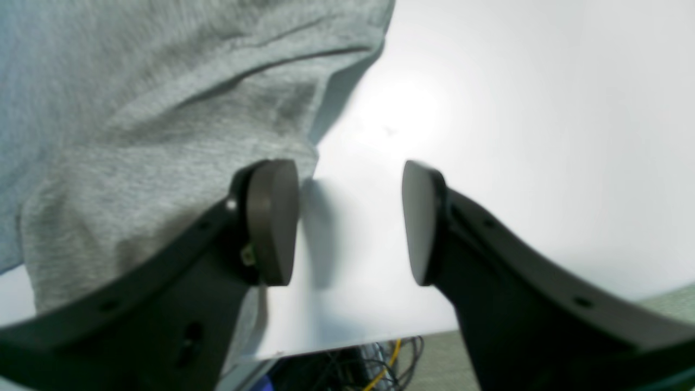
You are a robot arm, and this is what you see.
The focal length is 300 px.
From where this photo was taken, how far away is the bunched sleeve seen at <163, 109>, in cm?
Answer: Approximately 14.6 cm
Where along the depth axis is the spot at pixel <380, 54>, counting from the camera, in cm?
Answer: Approximately 11.8 cm
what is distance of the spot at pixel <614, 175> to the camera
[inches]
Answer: Approximately 3.9 in
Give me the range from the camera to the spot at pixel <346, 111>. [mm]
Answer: Approximately 124 mm
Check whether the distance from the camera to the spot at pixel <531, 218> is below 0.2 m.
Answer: Yes
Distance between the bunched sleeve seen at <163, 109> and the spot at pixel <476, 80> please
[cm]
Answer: Approximately 14.3 cm
